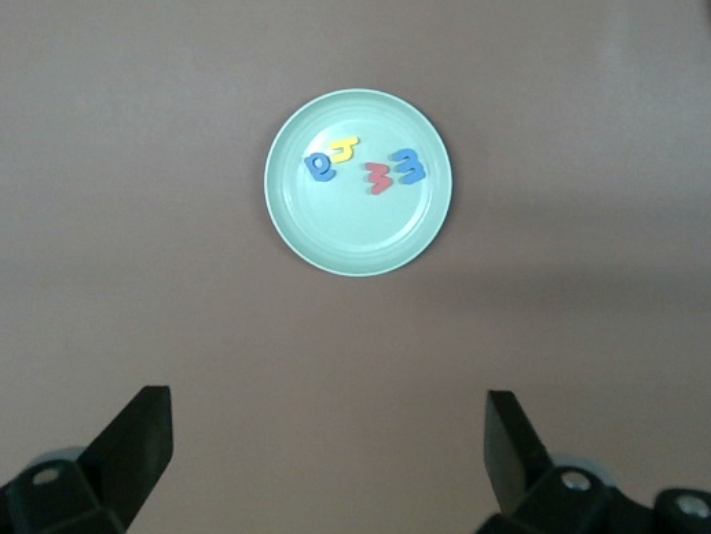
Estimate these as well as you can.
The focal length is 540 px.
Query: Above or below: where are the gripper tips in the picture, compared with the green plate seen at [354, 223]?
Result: below
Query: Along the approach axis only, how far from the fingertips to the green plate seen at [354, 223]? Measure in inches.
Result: 17
